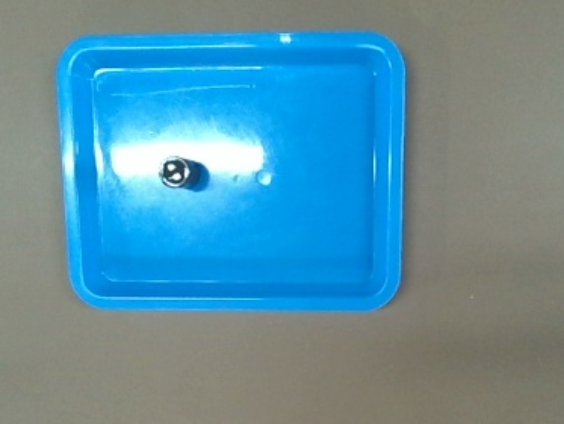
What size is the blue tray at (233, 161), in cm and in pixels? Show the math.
True size ≈ 33.1 cm
Edges: (64, 171), (402, 171)
Apparent size = 402 − 64 = 338 px
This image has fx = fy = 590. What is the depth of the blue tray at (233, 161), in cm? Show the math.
Distance from the camera = focal length × true size ÷ apparent size = 590 × 33.1 ÷ 338 = 57.8 cm
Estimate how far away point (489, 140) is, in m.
0.580
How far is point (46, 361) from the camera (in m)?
0.635
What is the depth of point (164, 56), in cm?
56.1
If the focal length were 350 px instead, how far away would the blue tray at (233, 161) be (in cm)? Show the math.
Distance from the camera = focal length × true size ÷ apparent size = 350 × 33.1 ÷ 338 = 34.3 cm
